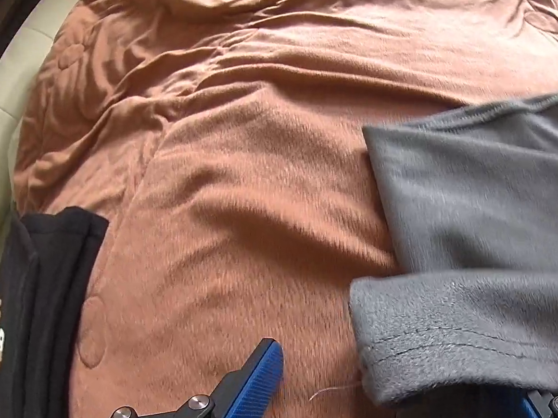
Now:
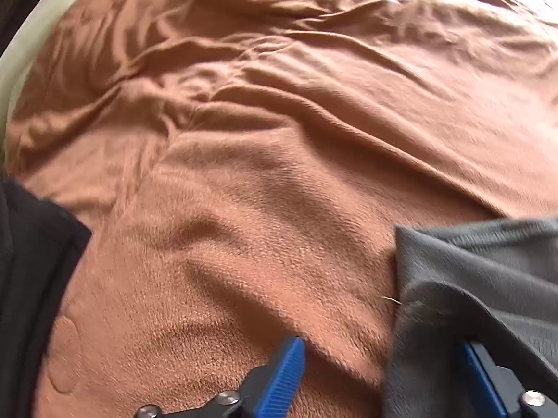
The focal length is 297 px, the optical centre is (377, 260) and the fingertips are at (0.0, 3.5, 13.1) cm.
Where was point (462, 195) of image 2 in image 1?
[423, 97]
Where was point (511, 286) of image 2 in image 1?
[483, 152]
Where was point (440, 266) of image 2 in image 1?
[407, 146]
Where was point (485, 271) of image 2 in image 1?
[454, 143]
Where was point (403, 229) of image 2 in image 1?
[369, 127]
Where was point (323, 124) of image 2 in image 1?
[292, 77]
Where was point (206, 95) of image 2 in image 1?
[189, 89]
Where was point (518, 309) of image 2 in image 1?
[495, 169]
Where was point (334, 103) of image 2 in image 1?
[299, 60]
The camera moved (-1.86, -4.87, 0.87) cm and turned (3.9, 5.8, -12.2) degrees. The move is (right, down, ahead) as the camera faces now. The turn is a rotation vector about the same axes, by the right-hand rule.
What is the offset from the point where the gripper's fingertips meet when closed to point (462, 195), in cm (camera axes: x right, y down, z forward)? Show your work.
Match in image 1: (423, 97)
Lens distortion: too large to triangulate
Depth ≈ 17.5 cm
Right of the camera ≈ 5.2 cm
Down from the camera ≈ -4.0 cm
From the fingertips = (right, down, depth) − fingertips = (5.2, -4.0, 17.5) − (0.0, 3.5, 13.1) = (5.2, -7.5, 4.4) cm
Between the fingers? no
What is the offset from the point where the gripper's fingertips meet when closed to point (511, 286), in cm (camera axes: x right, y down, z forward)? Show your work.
Match in image 1: (483, 152)
Lens distortion: too large to triangulate
Depth ≈ 14.2 cm
Right of the camera ≈ 6.9 cm
Down from the camera ≈ 1.3 cm
From the fingertips = (right, down, depth) − fingertips = (6.9, 1.3, 14.2) − (0.0, 3.5, 13.1) = (6.9, -2.2, 1.1) cm
Between the fingers? no
